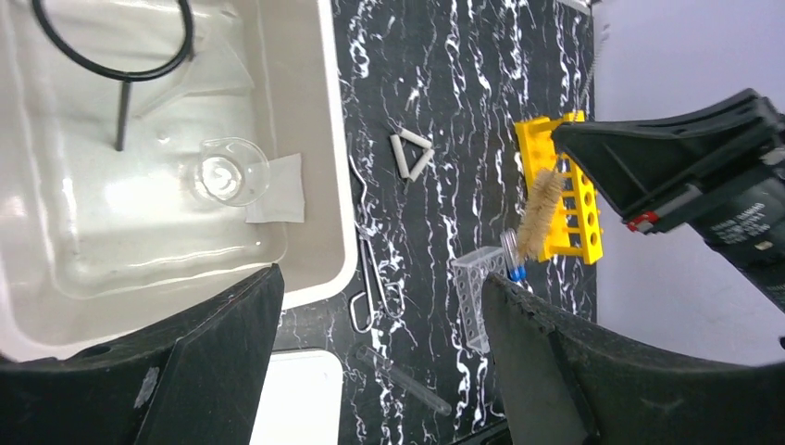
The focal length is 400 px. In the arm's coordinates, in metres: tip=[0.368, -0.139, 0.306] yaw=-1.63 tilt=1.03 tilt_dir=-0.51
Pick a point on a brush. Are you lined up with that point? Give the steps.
Brush: at (546, 190)
Spot straight below the gripper: (207, 244)
Gap right in the picture: about 0.223 m
Gap up in the picture: about 0.049 m
Picture right, in the arm's axes = (cos(yaw), sin(yaw)) = (cos(-1.63), sin(-1.63)) = (-0.059, -0.998)
Picture up, in the arm's axes = (-sin(yaw), cos(yaw)) = (0.998, -0.059)
Move = gap right * picture right + gap up * picture up = 0.223 * (-0.059, -0.998) + 0.049 * (0.998, -0.059) = (0.036, -0.225) m
Goal = tip + move = (0.368, -0.139) + (0.036, -0.225) = (0.404, -0.364) m
Length of the move = sqrt(0.036^2 + (-0.225)^2) = 0.228 m
Lined up (within 0.02 m)? 0.228 >= 0.02, so no
